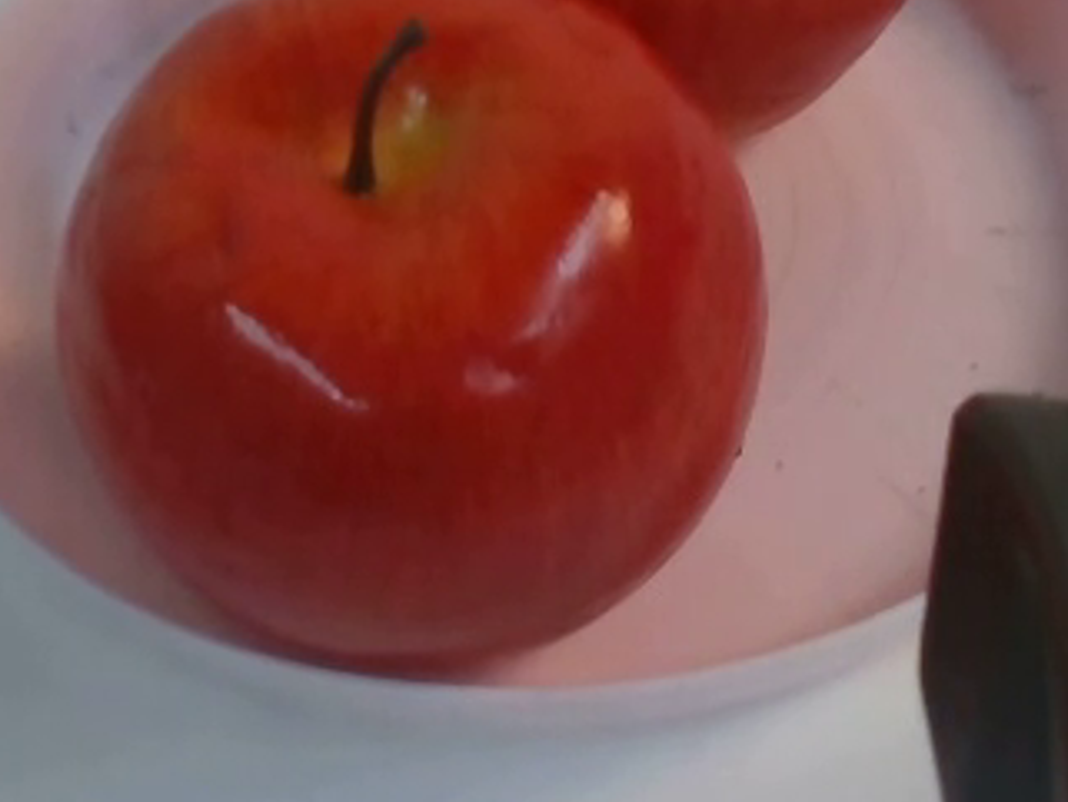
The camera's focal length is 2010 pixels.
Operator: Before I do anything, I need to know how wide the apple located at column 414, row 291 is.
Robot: I'd say 0.081 m.
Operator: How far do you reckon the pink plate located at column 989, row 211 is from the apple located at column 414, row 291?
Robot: 0.118 m or so.
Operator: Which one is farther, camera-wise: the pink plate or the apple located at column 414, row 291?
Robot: The pink plate sits farther back.
